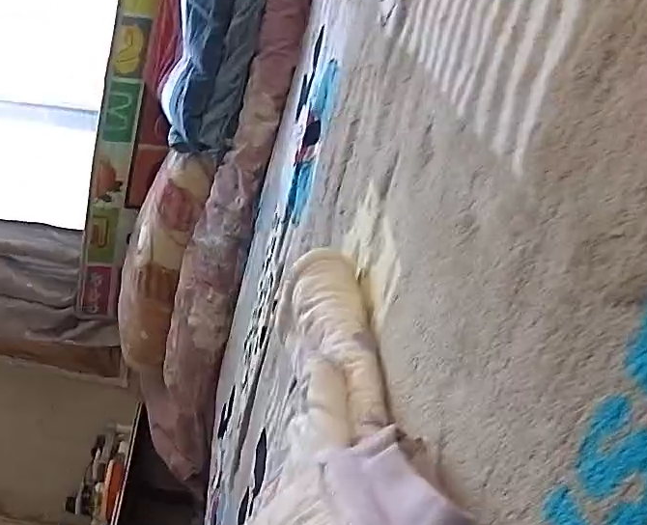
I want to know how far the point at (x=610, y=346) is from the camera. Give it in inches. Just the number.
5.7
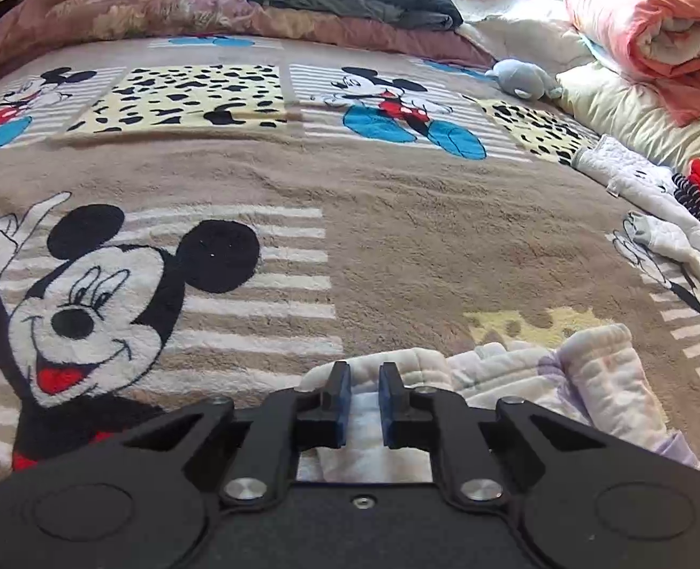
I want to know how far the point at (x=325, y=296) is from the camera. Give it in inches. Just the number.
9.1
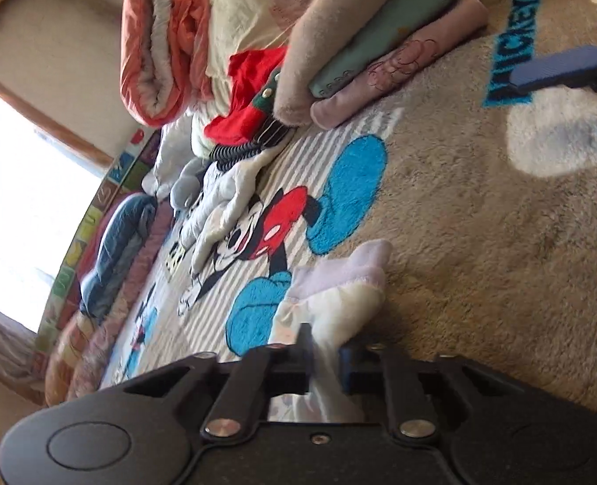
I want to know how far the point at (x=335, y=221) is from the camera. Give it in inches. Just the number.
9.4
